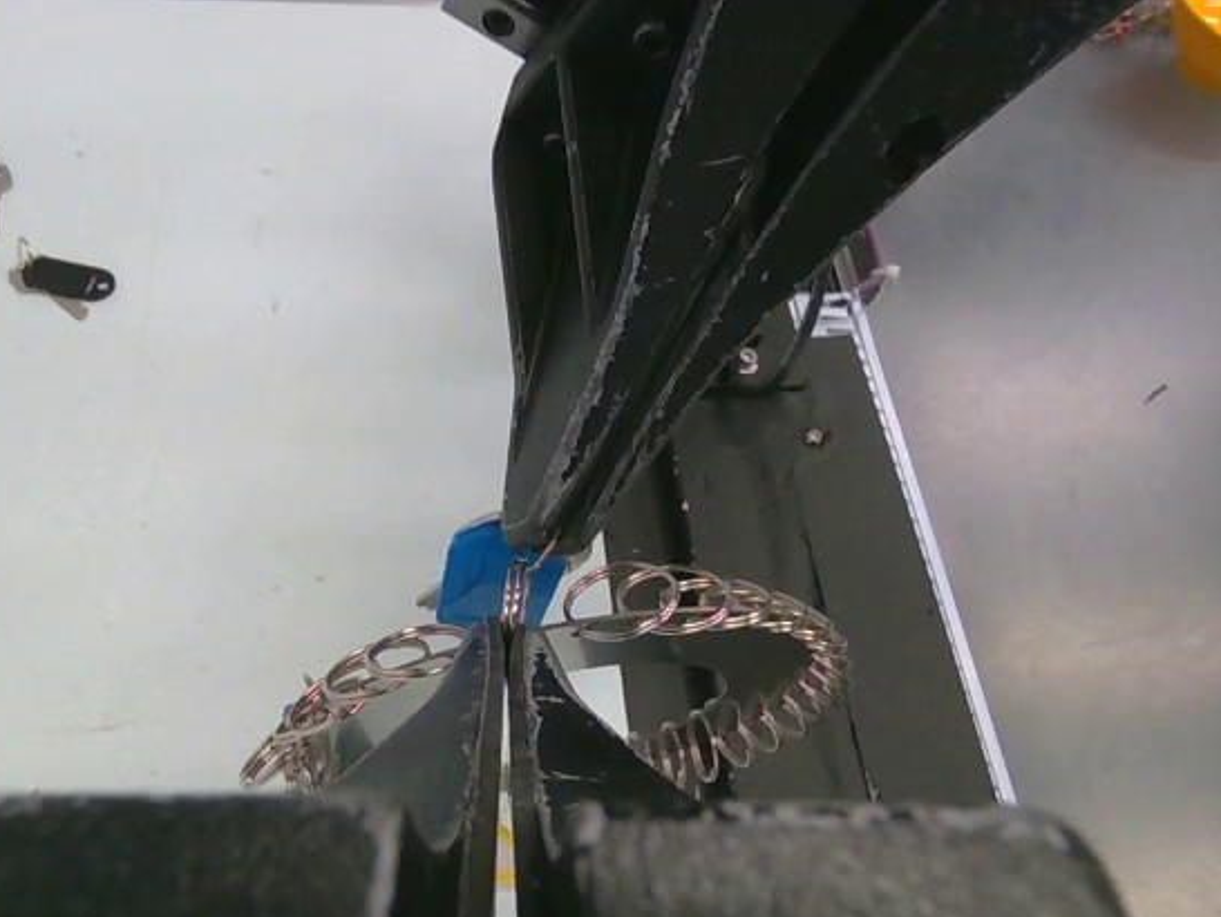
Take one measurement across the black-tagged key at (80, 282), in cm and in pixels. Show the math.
Real size ≈ 5.2 cm
Edge pixels: (21, 270), (113, 290)
Size in pixels = √((113 − 21)² + (290 − 270)²) = 94 px
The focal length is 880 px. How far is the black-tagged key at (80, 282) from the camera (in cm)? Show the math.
Distance = focal length × real size / size in pixels = 880 × 5.2 / 94 = 48.7 cm
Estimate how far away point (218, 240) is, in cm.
49.9
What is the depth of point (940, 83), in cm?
11.5
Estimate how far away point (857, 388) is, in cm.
48.4
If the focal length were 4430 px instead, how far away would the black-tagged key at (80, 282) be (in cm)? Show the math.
Distance = focal length × real size / size in pixels = 4430 × 5.2 / 94 = 245.1 cm
